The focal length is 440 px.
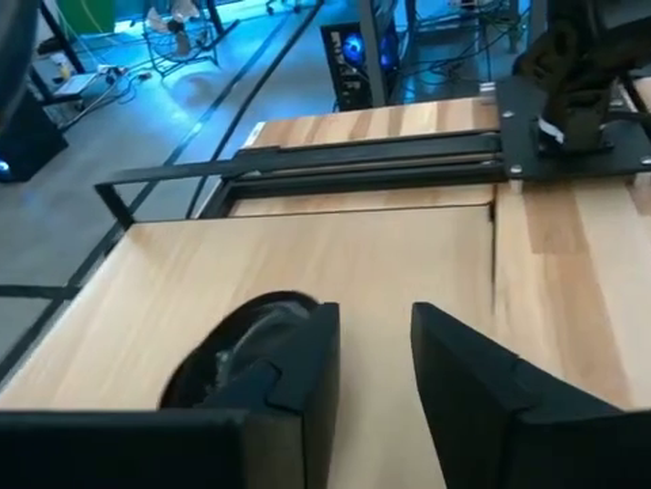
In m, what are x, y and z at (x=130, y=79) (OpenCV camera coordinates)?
(-1.698, -1.441, 3.886)

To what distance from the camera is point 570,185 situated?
0.400 meters

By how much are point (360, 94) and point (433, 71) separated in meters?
0.387

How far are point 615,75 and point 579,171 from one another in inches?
3.19

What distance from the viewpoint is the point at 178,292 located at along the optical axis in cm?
20.0

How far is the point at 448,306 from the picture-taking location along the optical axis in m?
0.158

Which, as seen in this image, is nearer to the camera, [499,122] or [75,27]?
[499,122]

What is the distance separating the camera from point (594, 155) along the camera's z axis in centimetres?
38.8

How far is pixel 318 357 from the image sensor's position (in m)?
0.075

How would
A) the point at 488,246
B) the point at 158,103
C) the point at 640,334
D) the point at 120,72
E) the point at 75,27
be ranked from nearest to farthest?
the point at 488,246 → the point at 640,334 → the point at 158,103 → the point at 120,72 → the point at 75,27

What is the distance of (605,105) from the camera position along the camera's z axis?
36.5 cm

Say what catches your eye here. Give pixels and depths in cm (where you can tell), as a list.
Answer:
- shelf (349, 258): 18.7 cm
- dish (240, 345)

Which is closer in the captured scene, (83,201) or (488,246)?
(488,246)

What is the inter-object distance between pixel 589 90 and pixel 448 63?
6.712ft

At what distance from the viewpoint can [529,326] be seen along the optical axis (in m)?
0.307

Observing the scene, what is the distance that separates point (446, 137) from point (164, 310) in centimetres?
37.7

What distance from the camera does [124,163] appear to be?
272.2 centimetres

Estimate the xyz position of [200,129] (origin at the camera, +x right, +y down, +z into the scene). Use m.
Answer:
(-0.794, -0.728, 2.821)
